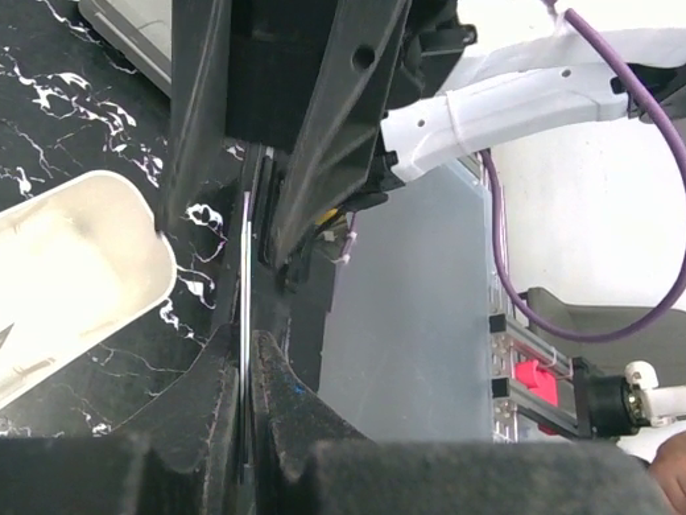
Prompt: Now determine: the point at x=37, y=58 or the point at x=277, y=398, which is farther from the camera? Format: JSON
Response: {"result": "point at x=37, y=58"}

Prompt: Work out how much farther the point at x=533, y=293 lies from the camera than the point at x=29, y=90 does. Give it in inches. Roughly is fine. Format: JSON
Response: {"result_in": 66}

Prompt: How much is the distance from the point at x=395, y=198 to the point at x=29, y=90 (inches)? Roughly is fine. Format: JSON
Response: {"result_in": 21}

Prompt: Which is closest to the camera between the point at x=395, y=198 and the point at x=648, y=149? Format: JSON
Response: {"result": "point at x=395, y=198"}

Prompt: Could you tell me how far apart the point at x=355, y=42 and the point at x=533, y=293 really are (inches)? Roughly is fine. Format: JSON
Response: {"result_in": 79}

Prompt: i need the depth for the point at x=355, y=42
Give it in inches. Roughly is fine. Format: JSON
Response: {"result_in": 8}

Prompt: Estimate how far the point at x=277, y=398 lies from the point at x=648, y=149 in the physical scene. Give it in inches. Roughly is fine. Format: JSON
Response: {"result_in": 111}

